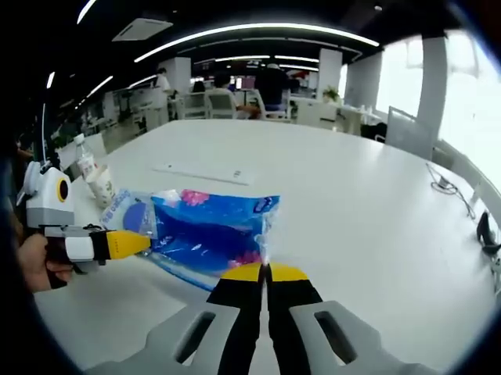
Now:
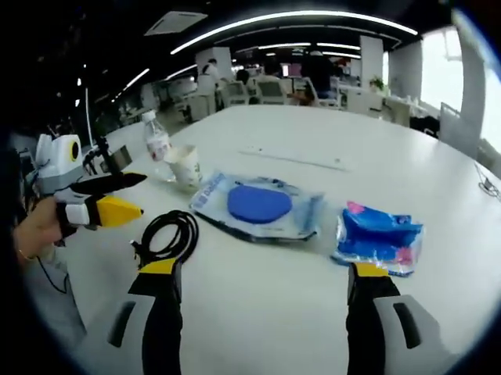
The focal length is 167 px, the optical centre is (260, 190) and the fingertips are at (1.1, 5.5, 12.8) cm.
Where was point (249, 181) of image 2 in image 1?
[146, 198]
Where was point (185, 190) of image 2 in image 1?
[101, 206]
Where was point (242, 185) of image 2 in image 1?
[140, 202]
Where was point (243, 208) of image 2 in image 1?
[132, 223]
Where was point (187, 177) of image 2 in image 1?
[101, 195]
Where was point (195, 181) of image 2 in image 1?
[108, 198]
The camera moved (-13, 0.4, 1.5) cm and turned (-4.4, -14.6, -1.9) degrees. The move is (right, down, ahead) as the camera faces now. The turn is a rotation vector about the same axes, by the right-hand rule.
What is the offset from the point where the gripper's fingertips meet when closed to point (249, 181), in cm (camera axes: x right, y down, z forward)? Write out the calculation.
In image 1: (146, 198)
Lens distortion: too large to triangulate
Depth ≈ 31.2 cm
Right of the camera = (x − centre x) × depth / focal length = (249 − 260) × 31.2 / 167 = -2.1 cm
Down from the camera = (y − centre y) × depth / focal length = (181 − 190) × 31.2 / 167 = -1.7 cm
From the fingertips = (right, down, depth) − fingertips = (-2.1, -1.7, 31.2) − (1.1, 5.5, 12.8) = (-3.2, -7.2, 18.4) cm
Between the fingers? no
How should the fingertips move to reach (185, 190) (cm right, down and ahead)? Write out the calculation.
In image 1: (101, 206)
Lens distortion: too large to triangulate
Depth ≈ 31.5 cm
Right of the camera ≈ -15.3 cm
Down from the camera ≈ 0.0 cm
From the fingertips = (right, down, depth) − fingertips = (-15.3, 0.0, 31.5) − (1.1, 5.5, 12.8) = (-16.4, -5.5, 18.7) cm
Between the fingers? no
